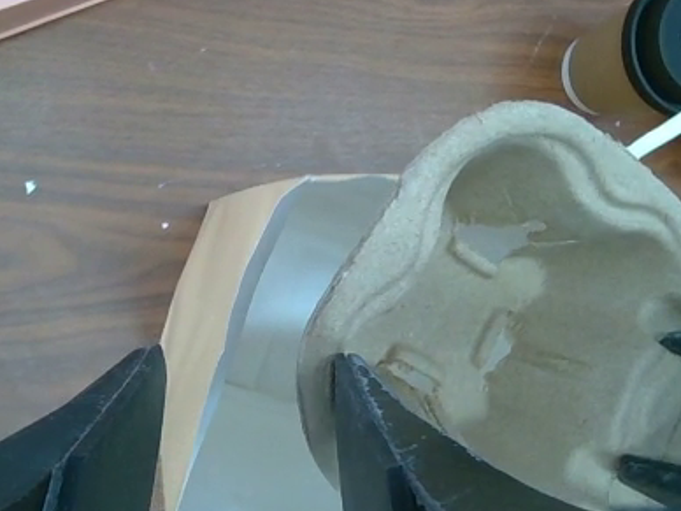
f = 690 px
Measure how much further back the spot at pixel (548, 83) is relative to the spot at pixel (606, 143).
13.5 inches
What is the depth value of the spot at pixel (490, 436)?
8.1 inches
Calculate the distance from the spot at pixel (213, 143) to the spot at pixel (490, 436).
11.9 inches
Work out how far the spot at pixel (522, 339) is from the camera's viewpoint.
8.3 inches
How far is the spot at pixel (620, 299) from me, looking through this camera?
7.8 inches
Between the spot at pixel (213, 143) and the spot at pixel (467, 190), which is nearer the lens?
The spot at pixel (467, 190)
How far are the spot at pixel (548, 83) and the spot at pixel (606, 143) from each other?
14.5 inches
